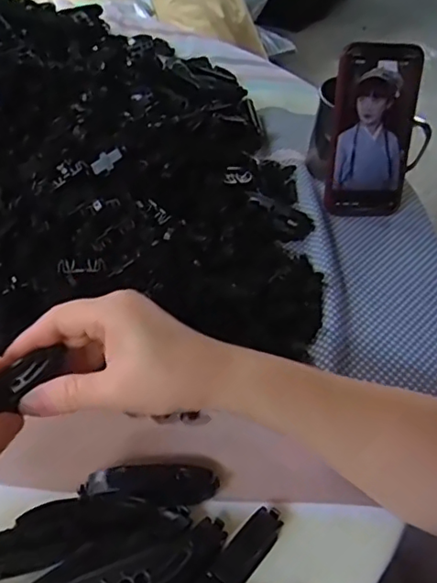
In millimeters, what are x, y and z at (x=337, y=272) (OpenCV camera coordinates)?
(104, -17, 518)

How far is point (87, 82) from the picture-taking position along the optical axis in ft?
1.648

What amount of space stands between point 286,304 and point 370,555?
0.599ft

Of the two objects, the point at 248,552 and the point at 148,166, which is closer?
the point at 248,552

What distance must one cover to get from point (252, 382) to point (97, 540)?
120 millimetres

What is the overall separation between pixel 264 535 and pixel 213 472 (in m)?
0.051

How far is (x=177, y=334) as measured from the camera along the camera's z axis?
1.058 feet

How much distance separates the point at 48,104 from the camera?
0.485 m

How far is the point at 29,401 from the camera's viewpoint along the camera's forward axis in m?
0.314

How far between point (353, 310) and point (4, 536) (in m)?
0.306

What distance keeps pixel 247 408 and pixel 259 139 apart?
0.425 m

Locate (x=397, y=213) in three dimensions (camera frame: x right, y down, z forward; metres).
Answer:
(0.181, -0.079, 0.598)

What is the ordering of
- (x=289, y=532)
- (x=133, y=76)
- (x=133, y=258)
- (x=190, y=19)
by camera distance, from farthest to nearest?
(x=190, y=19), (x=133, y=76), (x=133, y=258), (x=289, y=532)

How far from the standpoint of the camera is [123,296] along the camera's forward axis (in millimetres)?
324

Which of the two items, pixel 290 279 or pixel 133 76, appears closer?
pixel 290 279

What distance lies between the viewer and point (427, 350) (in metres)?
0.476

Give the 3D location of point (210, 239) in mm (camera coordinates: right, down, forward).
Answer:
(-6, -40, 453)

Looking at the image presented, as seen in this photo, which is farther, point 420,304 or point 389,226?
point 389,226

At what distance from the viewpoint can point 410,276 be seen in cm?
53.1

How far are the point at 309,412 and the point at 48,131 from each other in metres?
0.305

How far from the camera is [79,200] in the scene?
1.455 ft

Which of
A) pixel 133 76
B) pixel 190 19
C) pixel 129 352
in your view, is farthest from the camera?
pixel 190 19

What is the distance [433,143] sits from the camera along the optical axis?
7.495 ft
